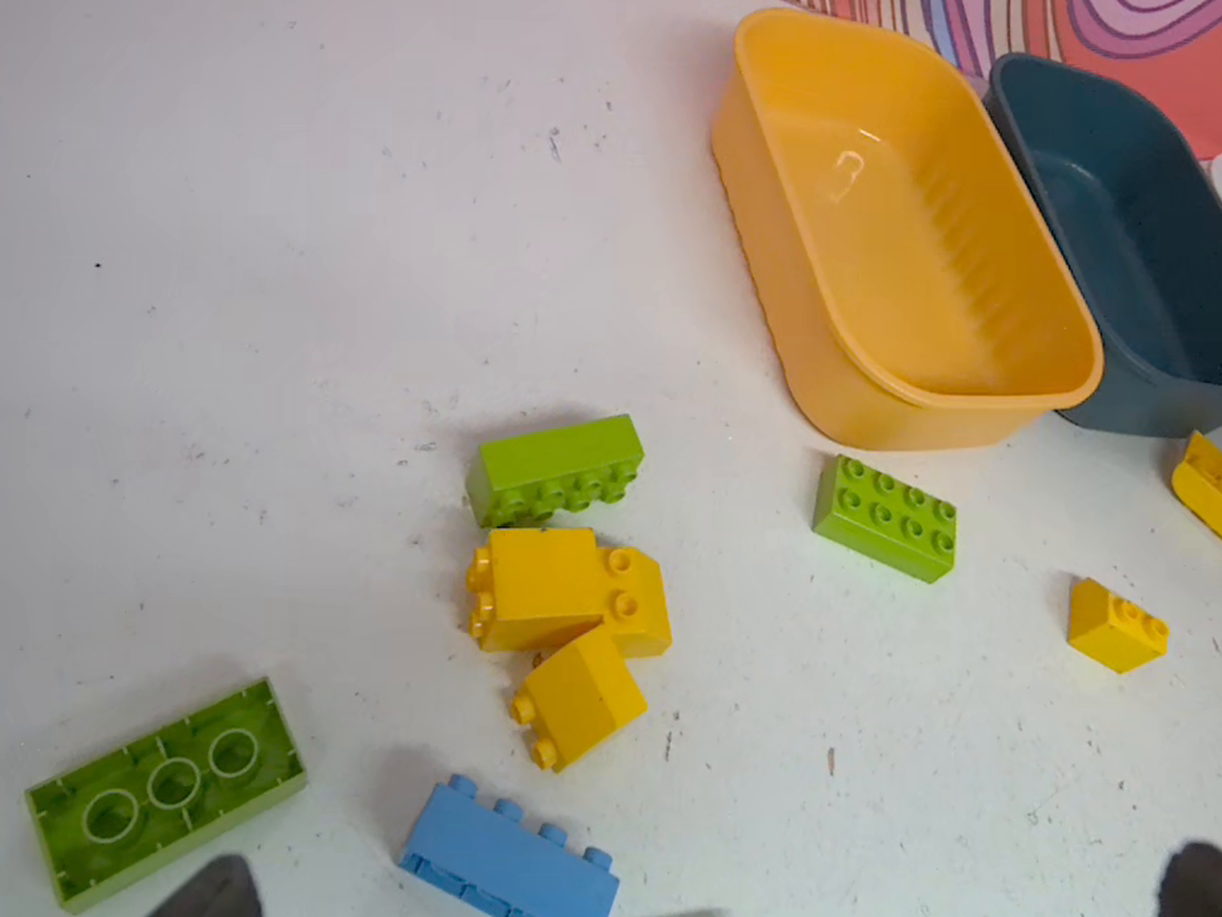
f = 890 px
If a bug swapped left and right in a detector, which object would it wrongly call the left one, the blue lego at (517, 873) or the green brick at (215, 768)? The blue lego
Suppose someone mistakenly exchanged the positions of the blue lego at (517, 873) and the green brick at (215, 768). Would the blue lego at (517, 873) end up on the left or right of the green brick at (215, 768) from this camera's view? Left
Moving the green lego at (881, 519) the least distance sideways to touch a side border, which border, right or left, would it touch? Right
